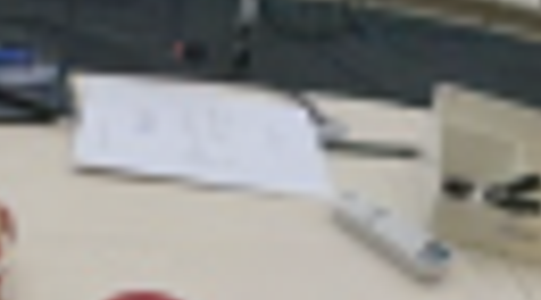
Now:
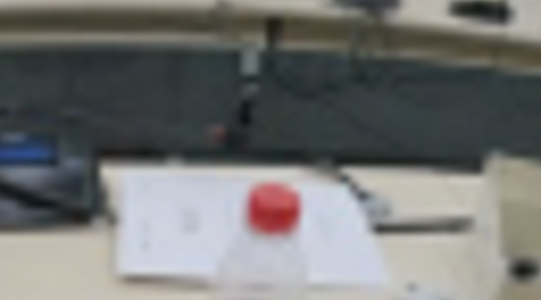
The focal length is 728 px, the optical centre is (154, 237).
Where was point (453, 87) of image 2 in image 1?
[452, 50]
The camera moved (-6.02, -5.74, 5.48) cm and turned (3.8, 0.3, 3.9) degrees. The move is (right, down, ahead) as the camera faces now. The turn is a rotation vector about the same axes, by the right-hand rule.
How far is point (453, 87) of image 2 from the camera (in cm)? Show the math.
Match in image 1: (452, 50)
Lens distortion: too large to triangulate
Estimated depth ≈ 291.0 cm
